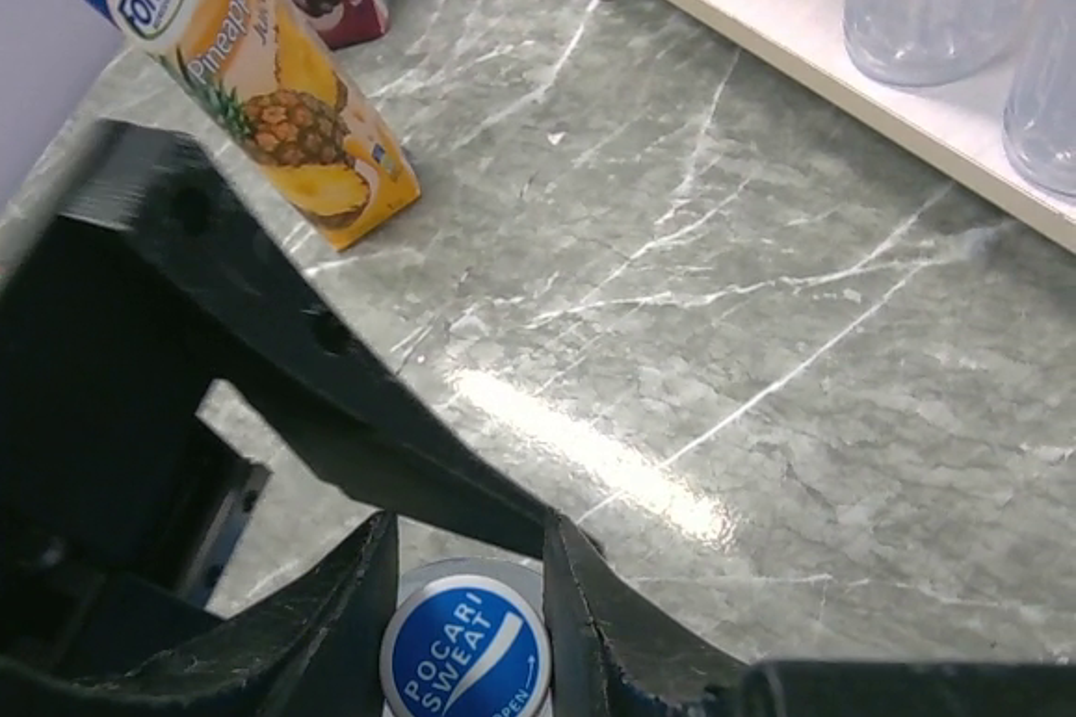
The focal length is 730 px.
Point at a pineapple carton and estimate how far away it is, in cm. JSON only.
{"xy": [248, 56], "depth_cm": 35.4}
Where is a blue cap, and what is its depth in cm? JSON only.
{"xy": [467, 654], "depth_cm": 12.3}
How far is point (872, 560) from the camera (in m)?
0.31
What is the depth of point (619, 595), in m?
0.10
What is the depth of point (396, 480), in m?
0.16
